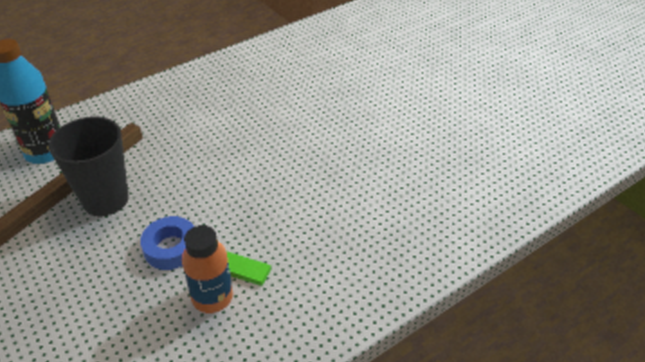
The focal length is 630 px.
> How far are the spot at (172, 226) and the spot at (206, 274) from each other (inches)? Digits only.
5
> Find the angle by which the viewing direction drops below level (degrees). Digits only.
45
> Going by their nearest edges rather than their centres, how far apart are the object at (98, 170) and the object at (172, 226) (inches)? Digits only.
2
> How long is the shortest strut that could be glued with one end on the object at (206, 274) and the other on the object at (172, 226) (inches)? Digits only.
1
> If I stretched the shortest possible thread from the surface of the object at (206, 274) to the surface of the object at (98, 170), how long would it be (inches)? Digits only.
6
